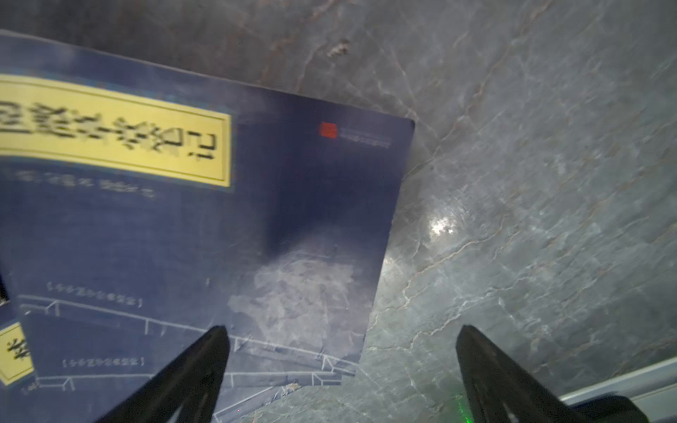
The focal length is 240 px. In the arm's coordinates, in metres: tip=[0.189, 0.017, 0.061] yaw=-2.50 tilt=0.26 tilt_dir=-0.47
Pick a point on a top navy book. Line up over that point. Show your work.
Top navy book: pixel (205, 219)
Spot straight below the gripper: (345, 298)
Offset right in the picture ~ -0.065 m
Offset up in the picture ~ 0.038 m
Picture right, in the arm's axes = (cos(yaw), sin(yaw)) = (cos(-2.50), sin(-2.50)) = (-0.801, -0.598)
Picture up, in the arm's axes = (-sin(yaw), cos(yaw)) = (0.598, -0.801)
Move = offset right * picture right + offset up * picture up = -0.065 * (-0.801, -0.598) + 0.038 * (0.598, -0.801) = (0.075, 0.008) m
Target = tip + move = (0.189, 0.017) + (0.075, 0.008) = (0.264, 0.025) m
Length of the move = sqrt(0.075**2 + 0.008**2) = 0.075 m
Lined up before the move (within 0.02 m)? 0.075 >= 0.02, so no
